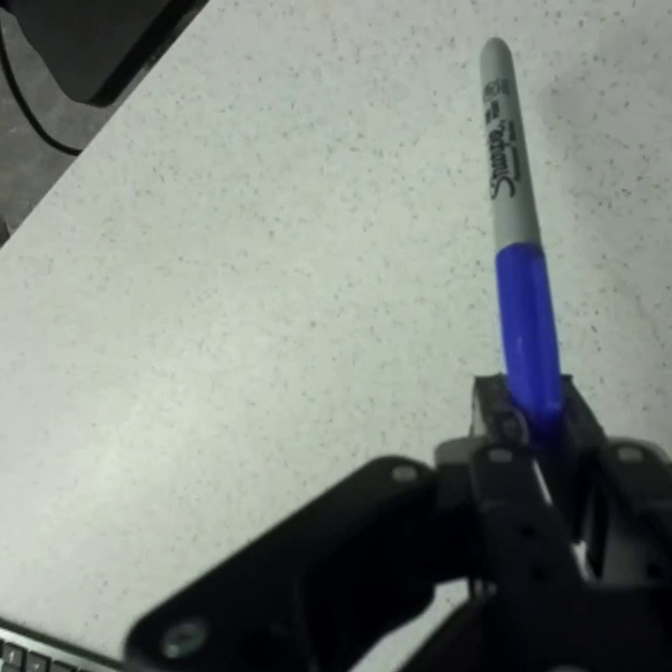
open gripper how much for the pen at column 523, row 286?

0.011 metres

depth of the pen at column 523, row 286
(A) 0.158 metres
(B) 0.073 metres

(A)

